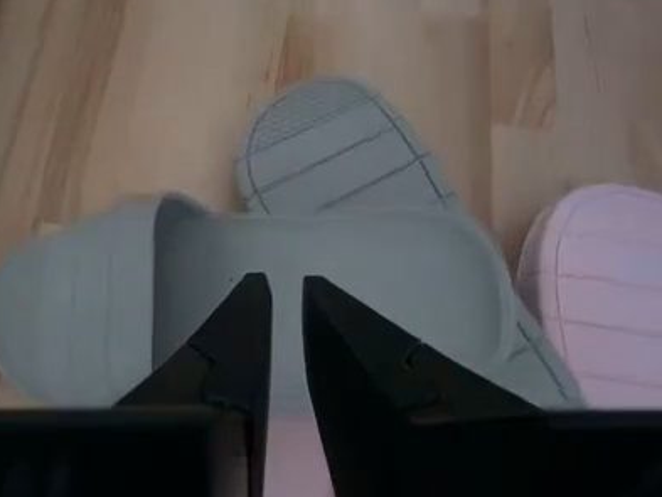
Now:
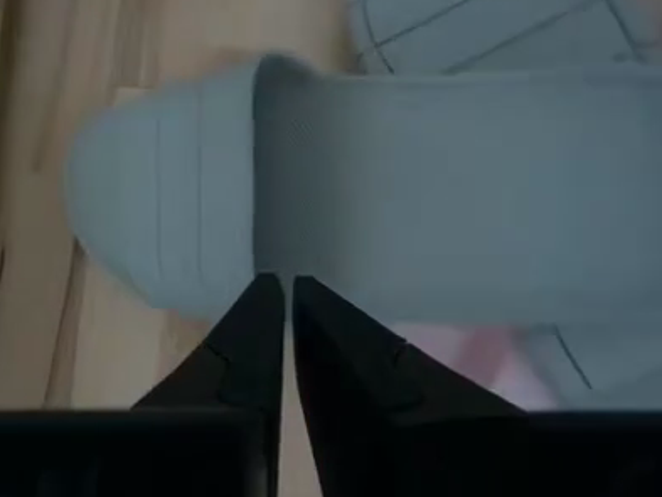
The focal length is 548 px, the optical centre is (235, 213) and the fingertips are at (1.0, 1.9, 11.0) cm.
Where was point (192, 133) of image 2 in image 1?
[105, 255]
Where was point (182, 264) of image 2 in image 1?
[89, 366]
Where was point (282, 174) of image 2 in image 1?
[176, 288]
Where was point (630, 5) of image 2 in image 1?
[437, 168]
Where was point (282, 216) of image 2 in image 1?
[176, 323]
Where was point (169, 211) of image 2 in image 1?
[82, 322]
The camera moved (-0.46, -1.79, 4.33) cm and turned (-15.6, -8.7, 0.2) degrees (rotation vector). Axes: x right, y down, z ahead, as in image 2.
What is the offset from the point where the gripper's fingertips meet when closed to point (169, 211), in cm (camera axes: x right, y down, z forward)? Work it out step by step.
Match in image 1: (82, 322)
Lens distortion: small
Without the rotation = (82, 322) rotated by (15.6, 8.7, -0.2) degrees = (171, 170)
Disparity in y = 170 - 211 = -41 px
Pixels from centre = 170 - 213 = -43 px
Depth = (focal length * move down - pixels from centre * move ahead) / disparity = (548 * (-1.79) - (-43) * 4.33) / (-41) = (-980.92 - (-186.19)) / (-41) = -794.73 / (-41) = 19.4 cm
Right of the camera = (x - centre x) * depth / focal length = (169 - 235) * 19.4 / 548 = -2.3 cm
Down from the camera = (y - centre y) * depth / focal length = (211 - 213) * 19.4 / 548 = -0.1 cm
Offset = (right, down, depth) - fingertips = (-2.3, -0.1, 19.4) - (1.0, 1.9, 11.0) = (-3.3, -2.0, 8.4) cm
Between the fingers? no
